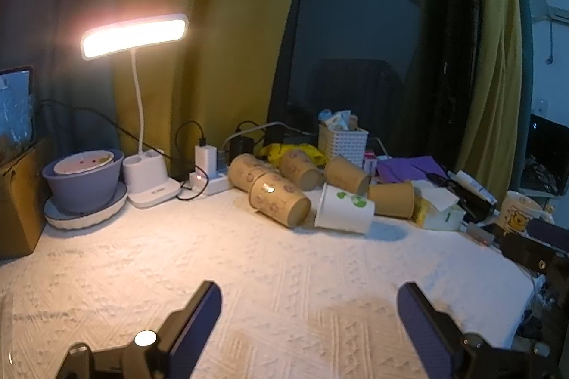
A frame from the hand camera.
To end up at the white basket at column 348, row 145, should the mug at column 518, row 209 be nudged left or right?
left
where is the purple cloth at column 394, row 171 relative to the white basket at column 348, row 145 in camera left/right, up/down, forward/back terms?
right by 122 mm, down by 57 mm, forward by 19 mm
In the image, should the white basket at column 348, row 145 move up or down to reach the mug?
down
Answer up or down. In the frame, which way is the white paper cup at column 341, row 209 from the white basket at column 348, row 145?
down
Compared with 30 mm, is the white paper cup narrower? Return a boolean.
false
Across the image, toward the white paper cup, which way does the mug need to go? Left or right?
left
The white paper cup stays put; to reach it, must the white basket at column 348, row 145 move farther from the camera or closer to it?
closer
